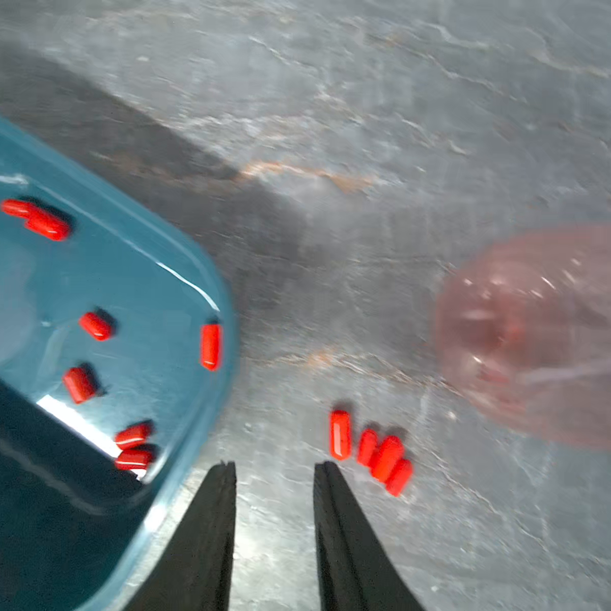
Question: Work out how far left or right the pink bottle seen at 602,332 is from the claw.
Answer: 17.8 cm to the right.

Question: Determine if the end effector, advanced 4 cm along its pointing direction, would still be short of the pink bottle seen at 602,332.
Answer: Yes.

